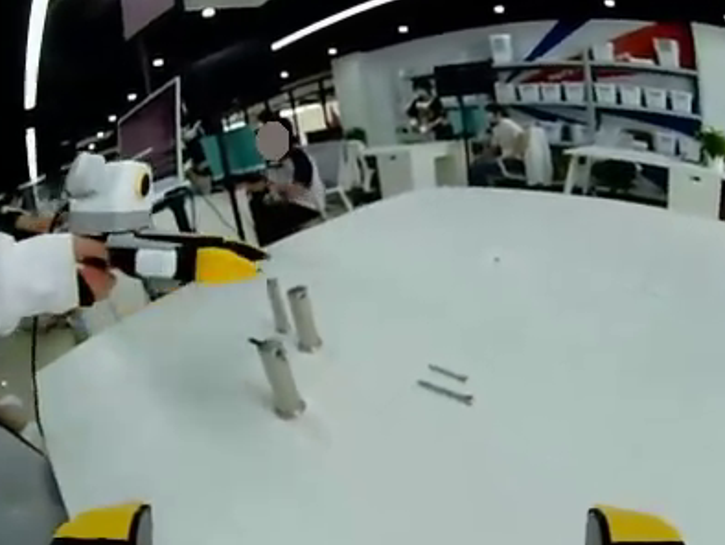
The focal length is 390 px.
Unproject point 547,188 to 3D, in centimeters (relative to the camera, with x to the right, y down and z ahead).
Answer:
(197.8, -96.9, 385.1)

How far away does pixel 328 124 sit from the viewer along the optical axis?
19.181ft

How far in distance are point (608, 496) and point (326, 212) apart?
255.6 centimetres

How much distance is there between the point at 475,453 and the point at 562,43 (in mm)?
5745

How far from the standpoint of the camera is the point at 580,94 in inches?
163.66

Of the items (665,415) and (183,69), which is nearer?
(665,415)

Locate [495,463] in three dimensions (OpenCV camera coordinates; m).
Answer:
(0.087, 0.118, 0.218)

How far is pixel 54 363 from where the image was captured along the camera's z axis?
1.531ft

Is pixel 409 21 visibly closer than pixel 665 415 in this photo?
No

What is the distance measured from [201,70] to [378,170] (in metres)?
2.14

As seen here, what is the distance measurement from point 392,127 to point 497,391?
6037 millimetres

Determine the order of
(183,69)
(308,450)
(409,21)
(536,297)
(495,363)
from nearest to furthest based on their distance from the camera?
(308,450) → (495,363) → (536,297) → (183,69) → (409,21)

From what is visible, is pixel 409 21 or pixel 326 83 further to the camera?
pixel 326 83

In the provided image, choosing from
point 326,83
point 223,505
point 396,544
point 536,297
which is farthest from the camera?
point 326,83

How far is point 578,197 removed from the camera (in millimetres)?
922

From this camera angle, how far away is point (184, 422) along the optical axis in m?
0.30

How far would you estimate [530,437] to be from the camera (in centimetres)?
23.3

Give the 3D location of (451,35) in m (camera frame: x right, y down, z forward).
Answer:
(1.328, -3.610, 5.007)

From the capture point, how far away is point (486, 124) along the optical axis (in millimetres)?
3921

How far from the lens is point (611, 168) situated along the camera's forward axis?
3.34m

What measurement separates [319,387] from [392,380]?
0.06m

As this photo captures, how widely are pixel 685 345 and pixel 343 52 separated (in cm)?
650.4

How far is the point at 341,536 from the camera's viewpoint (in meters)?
0.18
